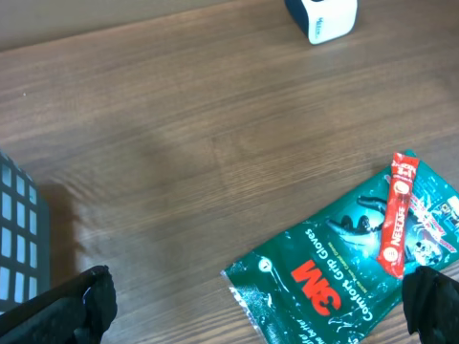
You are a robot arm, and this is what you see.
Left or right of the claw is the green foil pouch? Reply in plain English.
Right, I think.
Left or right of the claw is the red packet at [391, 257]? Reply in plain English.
Right, I think.
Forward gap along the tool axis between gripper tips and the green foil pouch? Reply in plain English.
The green foil pouch is 169 millimeters ahead.
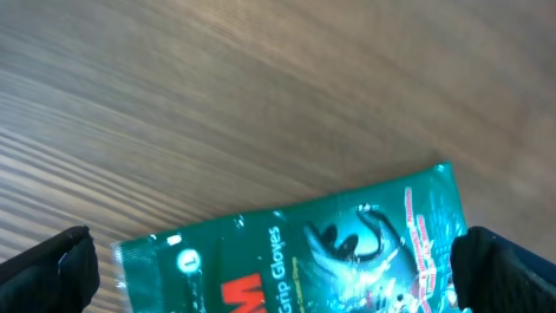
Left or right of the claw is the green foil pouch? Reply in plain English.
Right, I think.
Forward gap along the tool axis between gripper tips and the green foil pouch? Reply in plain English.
The green foil pouch is 147 millimeters ahead.
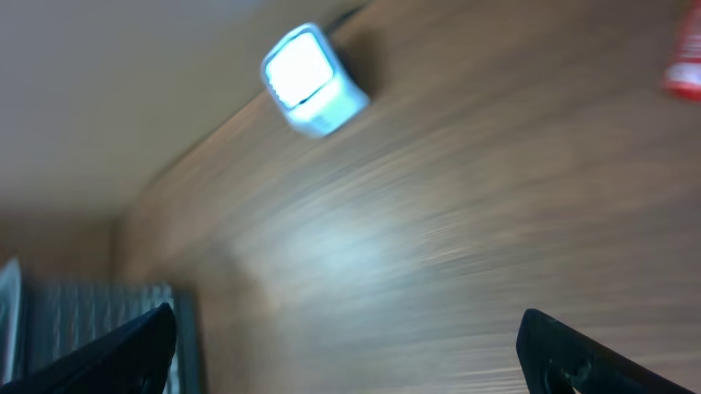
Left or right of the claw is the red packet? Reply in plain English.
Right, I think.
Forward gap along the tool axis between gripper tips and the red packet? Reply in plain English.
The red packet is 242 millimeters ahead.
